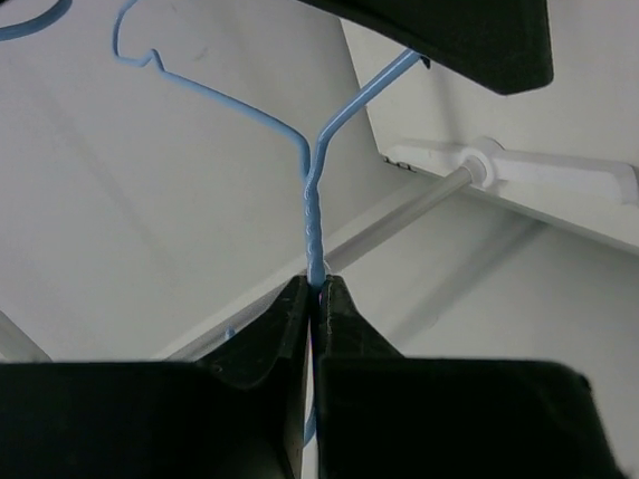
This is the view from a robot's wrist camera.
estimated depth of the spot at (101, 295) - 68.1 centimetres
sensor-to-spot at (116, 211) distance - 64.3 centimetres
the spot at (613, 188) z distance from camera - 38.0 centimetres
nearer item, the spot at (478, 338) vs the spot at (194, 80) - the spot at (478, 338)
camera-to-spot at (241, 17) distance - 62.1 centimetres
